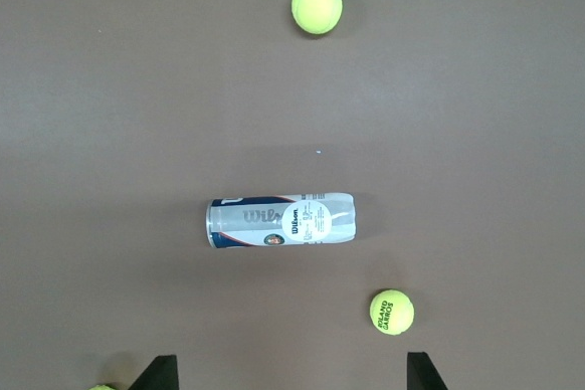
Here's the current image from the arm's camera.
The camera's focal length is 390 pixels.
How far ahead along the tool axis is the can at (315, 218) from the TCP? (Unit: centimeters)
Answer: 38.6
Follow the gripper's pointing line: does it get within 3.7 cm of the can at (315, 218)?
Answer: Yes
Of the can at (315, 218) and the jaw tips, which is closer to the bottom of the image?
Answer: The jaw tips
